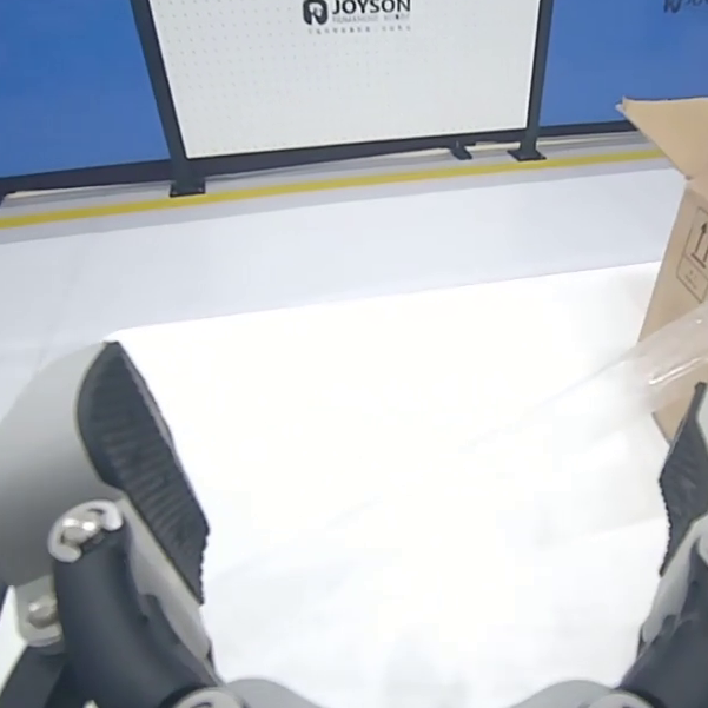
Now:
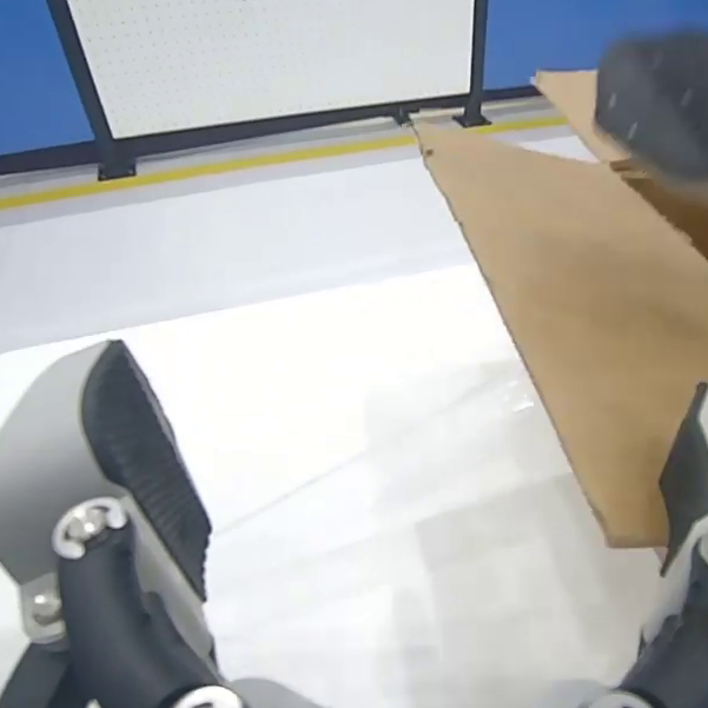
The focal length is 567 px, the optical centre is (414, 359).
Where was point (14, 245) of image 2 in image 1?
[88, 252]
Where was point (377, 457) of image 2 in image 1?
[463, 440]
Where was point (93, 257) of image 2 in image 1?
[160, 266]
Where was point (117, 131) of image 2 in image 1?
[191, 151]
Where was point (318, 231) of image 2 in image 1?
[373, 253]
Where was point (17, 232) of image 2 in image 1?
[90, 240]
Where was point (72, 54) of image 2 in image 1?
[154, 78]
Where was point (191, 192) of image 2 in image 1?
[254, 211]
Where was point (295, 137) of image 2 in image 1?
[354, 163]
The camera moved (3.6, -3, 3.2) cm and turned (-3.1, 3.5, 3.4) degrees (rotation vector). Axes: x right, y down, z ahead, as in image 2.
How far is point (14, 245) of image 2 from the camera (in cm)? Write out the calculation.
Same point in image 1: (88, 252)
Lens distortion: too large to triangulate
Estimated depth ≈ 175.0 cm
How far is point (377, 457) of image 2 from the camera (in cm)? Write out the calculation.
Same point in image 1: (463, 440)
Lens distortion: small
With the camera's turn undone = (463, 440) rotated by (3.1, -3.5, -3.4) degrees = (432, 407)
Parallax in x = 432 − 377 = 55 px
Pixels from centre = 432 − 414 = 18 px
Depth = (focal length × move right − pixels from centre × move ahead) / parallax = (567 × 3.6 − 18 × 3.2) / 55 = (2041.2 − 57.6) / 55 = 1983.6 / 55 = 36.1 cm
